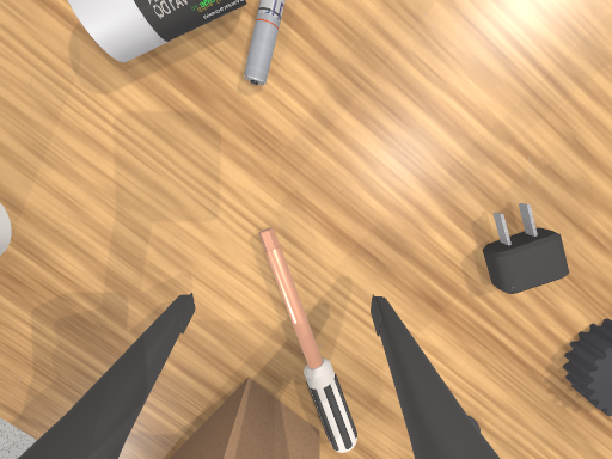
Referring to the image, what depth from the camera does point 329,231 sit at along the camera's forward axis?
0.531 feet

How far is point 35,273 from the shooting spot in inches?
6.74

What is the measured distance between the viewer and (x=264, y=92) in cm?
14.8

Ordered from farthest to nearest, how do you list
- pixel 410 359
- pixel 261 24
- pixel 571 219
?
pixel 571 219 > pixel 261 24 > pixel 410 359

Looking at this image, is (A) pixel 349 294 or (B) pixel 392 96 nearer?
(B) pixel 392 96

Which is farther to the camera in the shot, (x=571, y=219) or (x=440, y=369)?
(x=440, y=369)

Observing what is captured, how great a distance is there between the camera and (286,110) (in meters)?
0.150

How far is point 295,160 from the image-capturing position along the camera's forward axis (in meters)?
0.155

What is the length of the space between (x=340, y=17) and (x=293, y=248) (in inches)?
4.43

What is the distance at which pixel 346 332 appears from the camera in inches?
6.85

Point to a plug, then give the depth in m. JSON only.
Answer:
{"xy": [525, 256], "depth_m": 0.144}

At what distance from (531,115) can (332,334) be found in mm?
150

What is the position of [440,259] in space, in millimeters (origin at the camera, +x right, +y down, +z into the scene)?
(72, 16, 164)

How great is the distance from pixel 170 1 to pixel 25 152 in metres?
0.112

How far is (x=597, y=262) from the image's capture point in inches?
6.36

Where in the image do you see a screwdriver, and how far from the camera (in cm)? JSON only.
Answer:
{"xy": [317, 366], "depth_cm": 16.5}

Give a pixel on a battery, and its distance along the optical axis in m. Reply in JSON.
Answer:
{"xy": [263, 41], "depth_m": 0.134}

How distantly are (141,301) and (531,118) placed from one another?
0.737 ft

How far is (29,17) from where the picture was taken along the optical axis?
0.472 feet

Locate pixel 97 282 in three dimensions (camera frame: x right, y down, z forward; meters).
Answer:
(-0.117, 0.030, 0.171)
